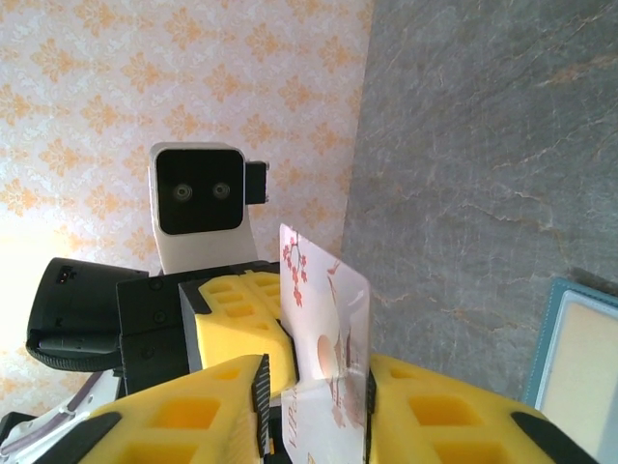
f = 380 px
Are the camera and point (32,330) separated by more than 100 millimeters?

yes

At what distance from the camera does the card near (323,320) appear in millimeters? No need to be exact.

94 millimeters

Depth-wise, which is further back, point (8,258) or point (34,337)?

point (8,258)

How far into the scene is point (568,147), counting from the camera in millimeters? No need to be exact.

247 millimeters

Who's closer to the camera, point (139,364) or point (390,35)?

point (139,364)

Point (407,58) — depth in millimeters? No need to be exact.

459 millimeters

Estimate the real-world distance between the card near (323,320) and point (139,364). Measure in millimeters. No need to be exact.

117 millimeters

